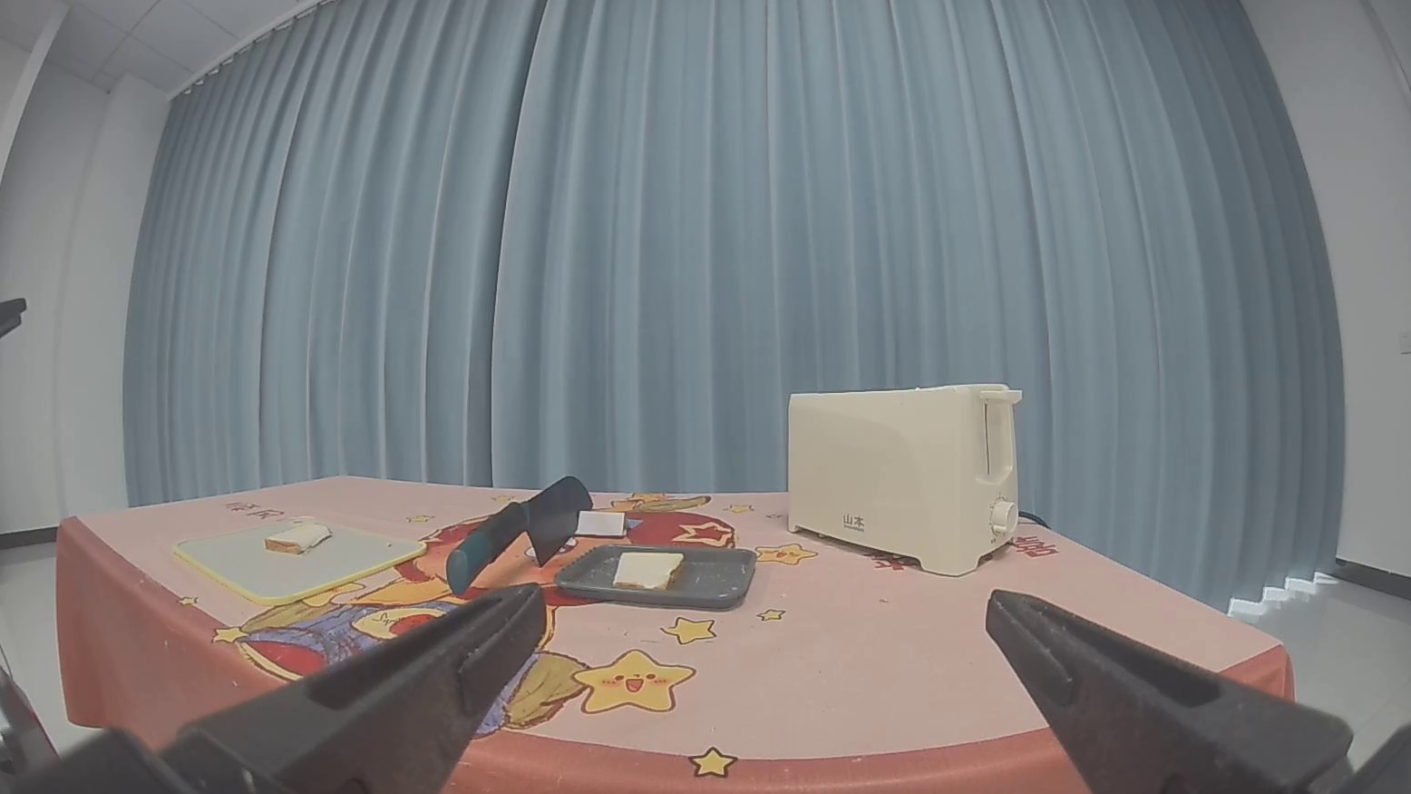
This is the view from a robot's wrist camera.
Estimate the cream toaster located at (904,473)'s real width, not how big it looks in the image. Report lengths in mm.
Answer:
149
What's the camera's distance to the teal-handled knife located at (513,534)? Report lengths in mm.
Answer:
356
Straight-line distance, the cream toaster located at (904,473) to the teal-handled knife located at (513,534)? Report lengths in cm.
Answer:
34
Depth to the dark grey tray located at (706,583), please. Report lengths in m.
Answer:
0.36
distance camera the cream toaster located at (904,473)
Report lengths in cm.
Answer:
40
